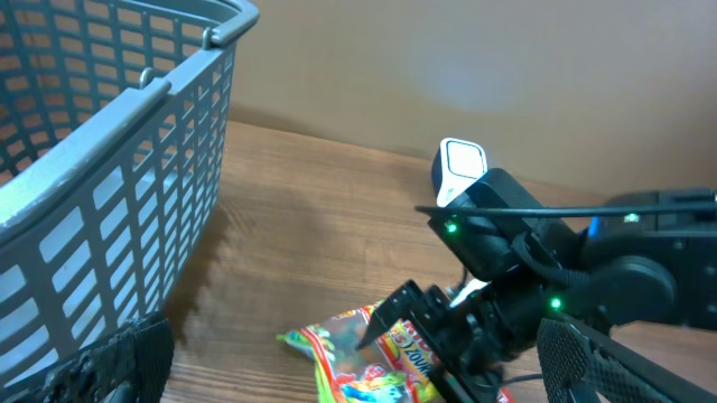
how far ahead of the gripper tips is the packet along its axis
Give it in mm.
181

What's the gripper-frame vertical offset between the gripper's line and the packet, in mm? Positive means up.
-245

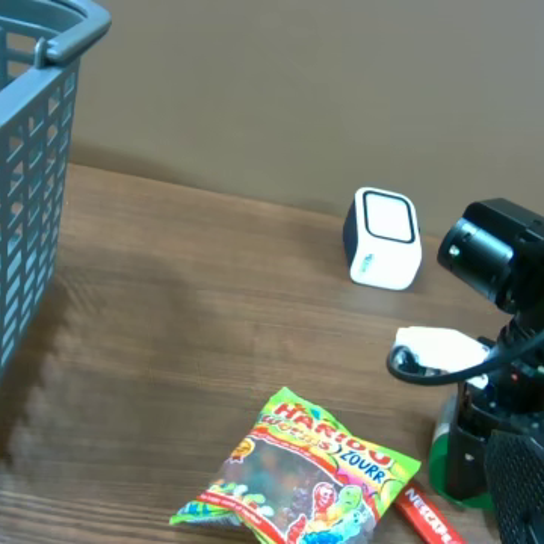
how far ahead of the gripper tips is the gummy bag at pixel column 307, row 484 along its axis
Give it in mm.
187

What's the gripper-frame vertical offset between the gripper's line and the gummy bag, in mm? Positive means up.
-230

